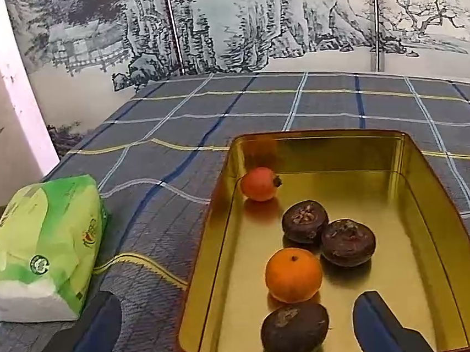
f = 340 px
From a fixed spot the same distance from both, which of the small red fruit seen at (260, 183) or the green tissue pack would need more zoom to fill the frame?
the small red fruit
Compared with the green tissue pack, does the small red fruit seen at (260, 183) have more room between it and the photo's top edge?
no
If the small red fruit seen at (260, 183) shifted slightly left in the frame, would the horizontal distance between the small red fruit seen at (260, 183) and the green tissue pack shrink?
yes
Suppose a half-photo thumbnail must exclude the green tissue pack. Which half, left or right, should it show?
right
Which of the green tissue pack or the small red fruit seen at (260, 183) would be the wrong answer to 'which is bigger in real life?'
the small red fruit
